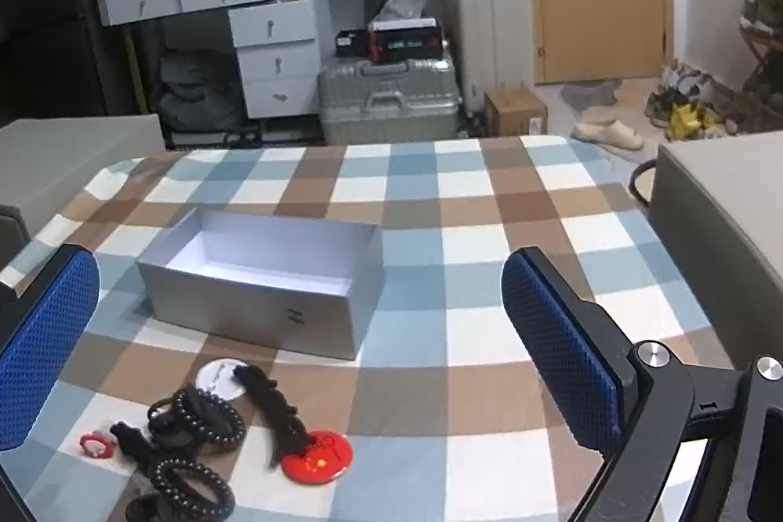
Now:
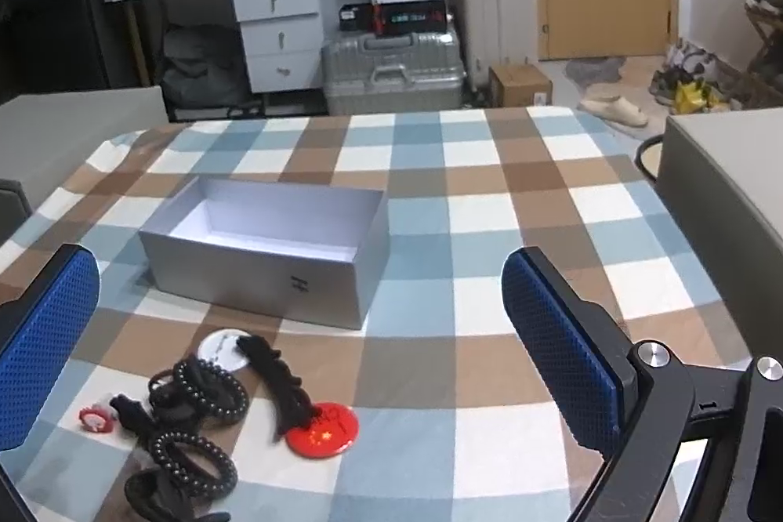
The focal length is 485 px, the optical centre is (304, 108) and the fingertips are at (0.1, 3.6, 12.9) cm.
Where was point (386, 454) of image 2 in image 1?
[379, 479]
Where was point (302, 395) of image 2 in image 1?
[297, 423]
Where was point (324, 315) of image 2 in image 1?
[319, 346]
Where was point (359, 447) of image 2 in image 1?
[353, 473]
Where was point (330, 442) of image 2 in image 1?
[325, 469]
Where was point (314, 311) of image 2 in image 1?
[309, 342]
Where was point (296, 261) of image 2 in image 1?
[292, 293]
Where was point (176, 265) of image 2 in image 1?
[174, 295]
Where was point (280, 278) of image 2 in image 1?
[276, 310]
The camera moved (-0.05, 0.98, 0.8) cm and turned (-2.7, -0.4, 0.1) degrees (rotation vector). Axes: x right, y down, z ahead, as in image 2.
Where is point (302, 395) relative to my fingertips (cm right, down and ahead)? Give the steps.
In image 1: (297, 423)
Lens distortion: too large to triangulate
Depth by eye ≈ 25.4 cm
Right of the camera ≈ -0.1 cm
Down from the camera ≈ 17.2 cm
Offset = (right, down, depth) - fingertips = (-0.1, 17.2, 25.4) - (0.1, 3.6, 12.9) = (-0.2, 13.6, 12.5) cm
If I closed now, would that point be between the fingertips? no
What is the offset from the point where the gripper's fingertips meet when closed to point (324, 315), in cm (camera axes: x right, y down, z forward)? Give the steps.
In image 1: (319, 346)
Lens distortion: too large to triangulate
Depth by eye ≈ 32.3 cm
Right of the camera ≈ 1.5 cm
Down from the camera ≈ 14.7 cm
Offset = (right, down, depth) - fingertips = (1.5, 14.7, 32.3) - (0.1, 3.6, 12.9) = (1.4, 11.1, 19.4) cm
If I closed now, would that point be between the fingertips? no
